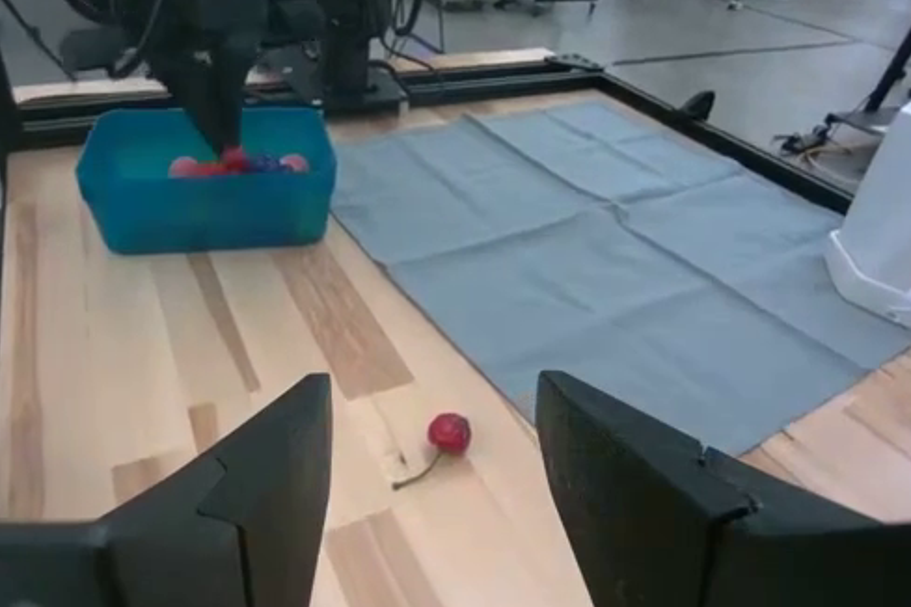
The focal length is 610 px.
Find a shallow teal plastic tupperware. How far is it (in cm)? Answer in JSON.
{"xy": [159, 213], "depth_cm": 43.7}
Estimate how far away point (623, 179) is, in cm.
61.4
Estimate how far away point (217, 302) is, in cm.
42.2
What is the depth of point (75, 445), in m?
0.319
